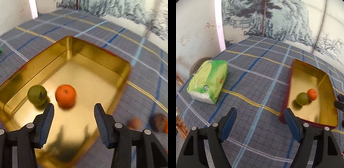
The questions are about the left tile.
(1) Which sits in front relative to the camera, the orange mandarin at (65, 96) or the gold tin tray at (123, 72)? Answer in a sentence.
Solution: The orange mandarin is closer.
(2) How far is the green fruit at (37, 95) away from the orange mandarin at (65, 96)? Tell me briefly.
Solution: Straight line: 4.8 cm.
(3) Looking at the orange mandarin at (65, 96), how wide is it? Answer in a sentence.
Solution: I'd put it at 3.8 cm.
